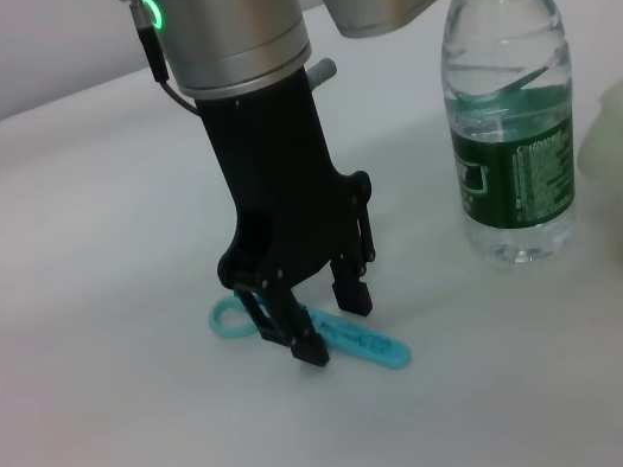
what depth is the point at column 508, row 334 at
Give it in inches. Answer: 13.7 in
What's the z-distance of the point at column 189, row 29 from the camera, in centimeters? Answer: 25.7 cm
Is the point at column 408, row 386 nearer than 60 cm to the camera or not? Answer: yes
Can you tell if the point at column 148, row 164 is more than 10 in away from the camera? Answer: yes
